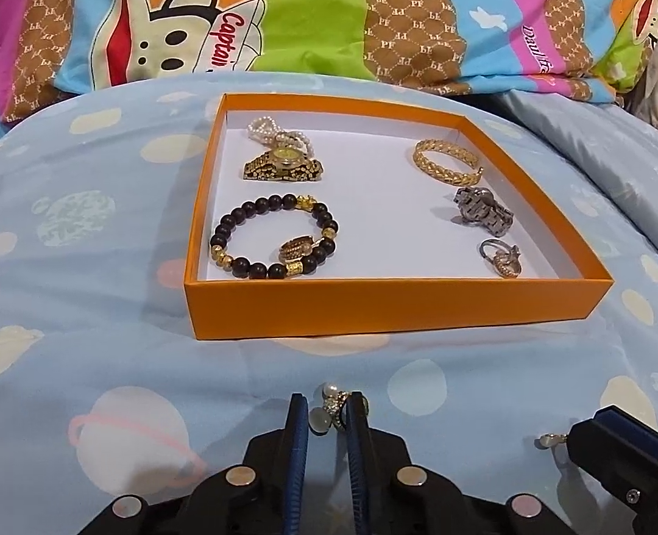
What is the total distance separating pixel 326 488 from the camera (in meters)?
0.103

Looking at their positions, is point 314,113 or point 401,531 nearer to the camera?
point 401,531

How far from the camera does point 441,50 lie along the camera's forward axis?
42.5cm

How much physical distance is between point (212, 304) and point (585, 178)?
0.424m

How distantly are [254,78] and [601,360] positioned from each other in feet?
1.292

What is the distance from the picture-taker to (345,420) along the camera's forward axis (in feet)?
0.363

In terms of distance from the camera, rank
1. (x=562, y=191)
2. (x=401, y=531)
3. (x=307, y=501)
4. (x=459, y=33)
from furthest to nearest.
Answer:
(x=459, y=33) > (x=562, y=191) > (x=307, y=501) > (x=401, y=531)

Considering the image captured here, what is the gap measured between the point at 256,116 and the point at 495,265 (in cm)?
20.3

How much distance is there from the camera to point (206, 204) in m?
0.166

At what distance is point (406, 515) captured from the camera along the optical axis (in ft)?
0.211

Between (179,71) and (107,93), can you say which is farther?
(179,71)

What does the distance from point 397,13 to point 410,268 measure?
44.4 cm

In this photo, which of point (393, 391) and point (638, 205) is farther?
point (638, 205)

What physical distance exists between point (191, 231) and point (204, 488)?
9.1cm

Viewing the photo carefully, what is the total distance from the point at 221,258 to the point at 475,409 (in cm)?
12.4

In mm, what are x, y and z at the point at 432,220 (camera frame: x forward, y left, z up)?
(219, -62, 29)

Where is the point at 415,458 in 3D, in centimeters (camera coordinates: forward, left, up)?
(11.3, -3.0, -6.4)

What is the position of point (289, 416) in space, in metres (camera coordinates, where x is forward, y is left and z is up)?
(0.102, 0.012, -0.043)

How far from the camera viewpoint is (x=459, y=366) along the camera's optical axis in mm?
142

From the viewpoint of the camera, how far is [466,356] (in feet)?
0.478

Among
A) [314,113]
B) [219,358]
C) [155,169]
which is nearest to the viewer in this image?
[219,358]

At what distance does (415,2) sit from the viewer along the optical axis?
1.412 feet

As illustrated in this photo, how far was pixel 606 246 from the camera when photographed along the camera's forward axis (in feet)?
0.799
